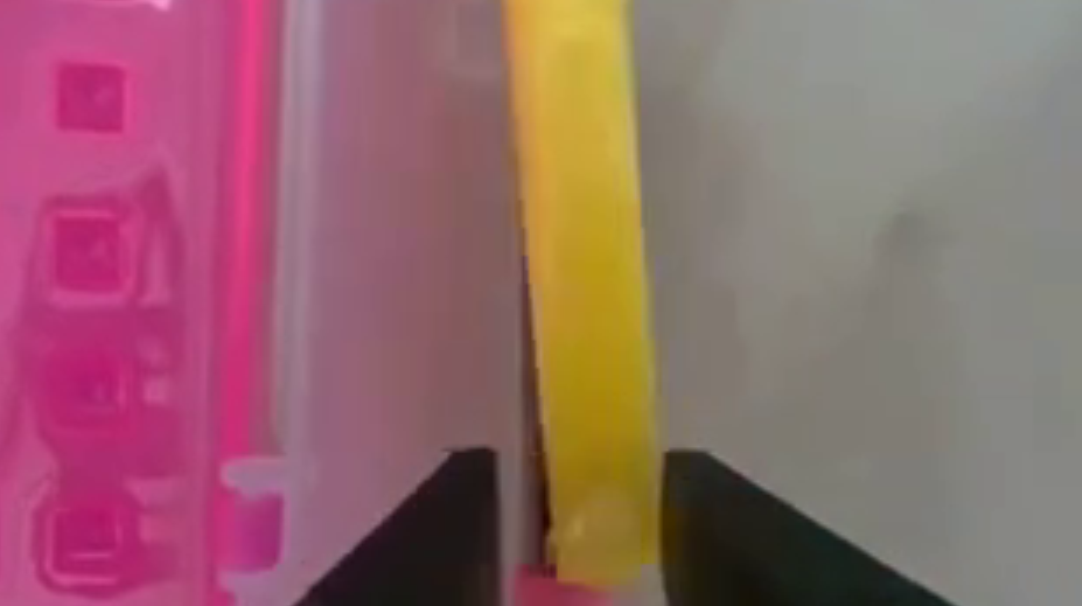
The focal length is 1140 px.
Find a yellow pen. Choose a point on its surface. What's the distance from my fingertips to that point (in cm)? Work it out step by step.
Where the fingertips would meet: at (586, 506), depth ≈ 11.0 cm
Yellow pen: at (579, 190), depth ≈ 10.4 cm
Ahead = object depth - fingertip depth = 10.4 - 11.0 = -0.6 cm
Right of the fingertips ≈ -0.1 cm
Down from the fingertips ≈ -3.0 cm
Distance = √(ahead² + right² + down²) = √((-0.6)² + (-0.1)² + (-3.0)²) = 3.1 cm
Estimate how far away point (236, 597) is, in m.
0.130
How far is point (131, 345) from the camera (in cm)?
12.8
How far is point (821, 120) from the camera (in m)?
0.124
